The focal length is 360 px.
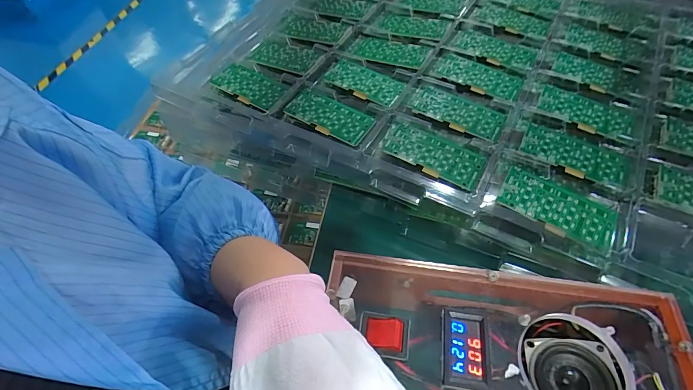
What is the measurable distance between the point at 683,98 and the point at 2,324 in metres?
0.58

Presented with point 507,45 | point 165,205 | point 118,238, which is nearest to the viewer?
point 118,238

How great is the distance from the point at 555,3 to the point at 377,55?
0.31 meters

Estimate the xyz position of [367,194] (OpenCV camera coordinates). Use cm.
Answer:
(2.4, -0.1, 40.2)

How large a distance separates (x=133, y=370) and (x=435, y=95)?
0.37 m

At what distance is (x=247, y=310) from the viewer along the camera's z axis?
20.5 centimetres

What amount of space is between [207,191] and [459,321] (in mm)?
213

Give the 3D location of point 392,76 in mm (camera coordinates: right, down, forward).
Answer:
(56, -147, 444)

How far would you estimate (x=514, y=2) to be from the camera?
54.3cm

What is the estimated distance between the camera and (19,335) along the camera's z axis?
0.482 feet

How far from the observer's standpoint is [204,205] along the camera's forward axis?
274mm

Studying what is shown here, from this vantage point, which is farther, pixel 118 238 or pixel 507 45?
pixel 507 45

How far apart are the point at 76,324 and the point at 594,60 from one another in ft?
1.81

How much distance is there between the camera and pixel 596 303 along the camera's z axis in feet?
0.83

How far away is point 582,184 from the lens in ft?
1.11

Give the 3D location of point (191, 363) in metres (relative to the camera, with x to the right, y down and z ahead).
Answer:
(-0.097, 0.106, 0.224)

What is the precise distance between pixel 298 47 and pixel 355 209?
24.6cm

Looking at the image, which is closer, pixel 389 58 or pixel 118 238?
pixel 118 238

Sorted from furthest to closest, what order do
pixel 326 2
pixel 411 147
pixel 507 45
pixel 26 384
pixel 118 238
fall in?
pixel 326 2 → pixel 507 45 → pixel 411 147 → pixel 118 238 → pixel 26 384

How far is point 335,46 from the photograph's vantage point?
1.519ft

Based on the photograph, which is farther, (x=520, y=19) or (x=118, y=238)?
(x=520, y=19)

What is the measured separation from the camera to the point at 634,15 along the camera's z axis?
499 mm

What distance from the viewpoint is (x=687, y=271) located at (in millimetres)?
309
